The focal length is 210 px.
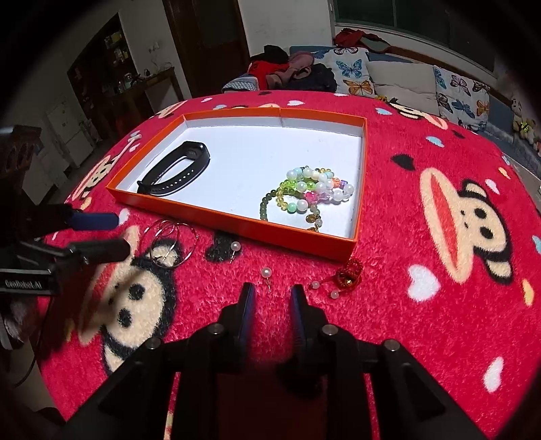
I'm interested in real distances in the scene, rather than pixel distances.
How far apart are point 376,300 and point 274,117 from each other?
26.0cm

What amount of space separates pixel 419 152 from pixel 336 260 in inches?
8.12

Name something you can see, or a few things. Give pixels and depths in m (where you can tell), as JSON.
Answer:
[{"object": "orange tray", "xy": [236, 222], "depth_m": 0.150}, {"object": "red charm", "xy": [350, 272], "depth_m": 0.128}, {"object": "black wristband", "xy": [176, 174]}, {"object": "pearl pin", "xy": [265, 272], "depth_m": 0.149}]

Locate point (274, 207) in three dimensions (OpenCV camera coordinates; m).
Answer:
(0.002, -0.023, 0.183)

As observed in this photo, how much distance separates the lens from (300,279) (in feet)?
0.478

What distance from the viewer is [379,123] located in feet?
0.856

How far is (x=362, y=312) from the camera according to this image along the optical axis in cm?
12.4

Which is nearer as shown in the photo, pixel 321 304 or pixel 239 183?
pixel 321 304

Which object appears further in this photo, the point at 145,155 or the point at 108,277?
the point at 145,155

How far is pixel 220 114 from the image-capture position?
0.286 m

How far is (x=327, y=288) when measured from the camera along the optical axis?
0.456 ft

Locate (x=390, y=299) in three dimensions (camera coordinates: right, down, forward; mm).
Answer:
(85, 46, 126)

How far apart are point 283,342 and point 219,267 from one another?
0.074m

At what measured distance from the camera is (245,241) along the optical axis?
170 mm

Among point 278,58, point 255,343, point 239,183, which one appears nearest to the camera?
point 255,343

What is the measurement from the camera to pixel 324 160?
0.213 m

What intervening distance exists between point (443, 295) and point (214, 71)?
262.5 centimetres

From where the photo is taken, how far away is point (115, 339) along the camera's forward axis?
0.412 ft
